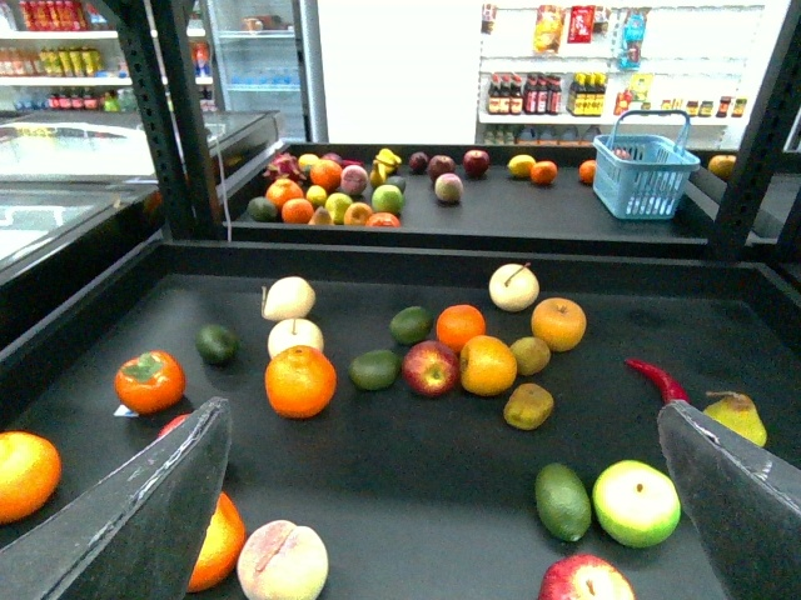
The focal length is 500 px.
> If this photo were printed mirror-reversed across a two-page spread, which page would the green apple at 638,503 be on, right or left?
left
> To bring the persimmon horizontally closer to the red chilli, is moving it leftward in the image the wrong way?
yes
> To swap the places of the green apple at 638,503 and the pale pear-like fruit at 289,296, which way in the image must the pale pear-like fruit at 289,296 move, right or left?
right
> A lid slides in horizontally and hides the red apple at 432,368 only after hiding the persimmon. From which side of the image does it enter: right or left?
left
